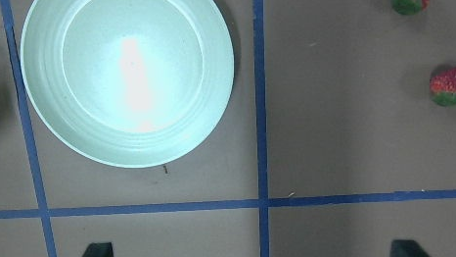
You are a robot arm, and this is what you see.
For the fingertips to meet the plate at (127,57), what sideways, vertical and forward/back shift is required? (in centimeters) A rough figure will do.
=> left: 10, then up: 6, then forward: 29
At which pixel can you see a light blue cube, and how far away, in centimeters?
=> not in frame
